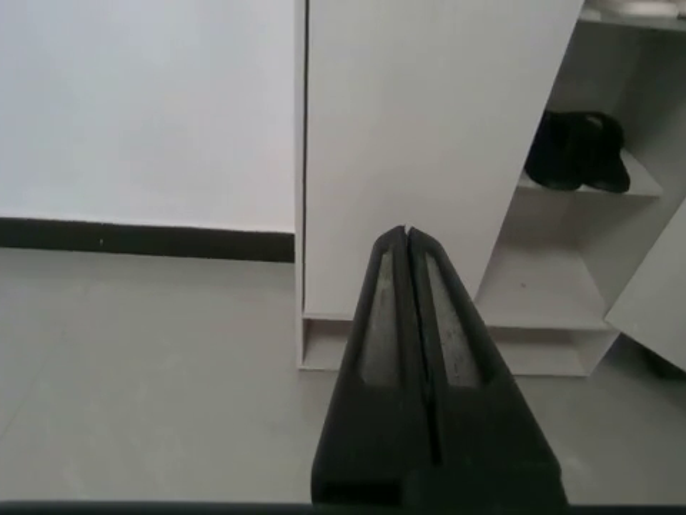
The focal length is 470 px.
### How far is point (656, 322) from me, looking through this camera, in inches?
26.2in

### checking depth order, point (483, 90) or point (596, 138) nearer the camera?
point (483, 90)

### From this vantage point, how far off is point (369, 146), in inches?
19.7in

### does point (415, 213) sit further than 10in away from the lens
yes

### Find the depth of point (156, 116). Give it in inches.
30.8in

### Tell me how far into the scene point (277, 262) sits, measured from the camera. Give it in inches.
38.0in

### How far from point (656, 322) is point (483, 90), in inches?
18.2in

